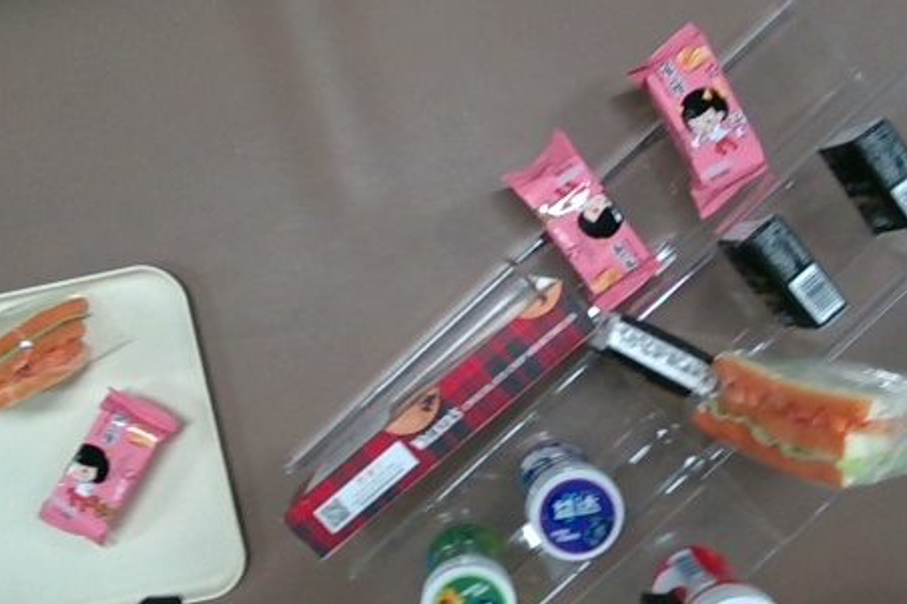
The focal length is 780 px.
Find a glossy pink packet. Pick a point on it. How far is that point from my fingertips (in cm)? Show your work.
Where the fingertips would meet: at (419, 602), depth ≈ 15.5 cm
Glossy pink packet: at (689, 89), depth ≈ 53.7 cm
Forward = object depth − fingertip depth = 53.7 − 15.5 = 38.2 cm
Right of the fingertips ≈ 16.4 cm
Down from the fingertips ≈ -22.5 cm
Distance = √(forward² + right² + down²) = √(38.2² + 16.4² + (-22.5)²) = 47.3 cm
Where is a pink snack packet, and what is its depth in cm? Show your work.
Position in the image: (105, 470)
Edges: (72, 532), (148, 402)
Size in the image = √((148 − 72)² + (532 − 402)²) = 151 px
Real size ≈ 11.4 cm
Depth = focal length × real size ÷ size in the image = 780 × 11.4 ÷ 151 = 58.9 cm
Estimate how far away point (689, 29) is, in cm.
54.1
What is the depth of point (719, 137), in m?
0.54
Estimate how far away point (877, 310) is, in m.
0.62
